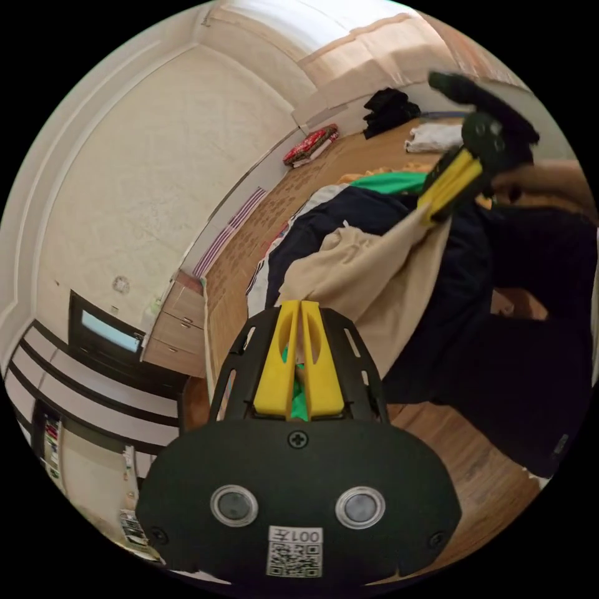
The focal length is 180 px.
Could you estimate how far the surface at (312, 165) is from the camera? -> 123.2 centimetres.
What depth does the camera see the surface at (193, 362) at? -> 168.9 centimetres.
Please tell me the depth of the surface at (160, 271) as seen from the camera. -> 149.5 centimetres.
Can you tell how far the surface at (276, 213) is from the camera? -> 109.1 centimetres.
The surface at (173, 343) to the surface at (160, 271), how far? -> 77.5 centimetres.
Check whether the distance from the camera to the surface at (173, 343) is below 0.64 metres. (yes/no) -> No.
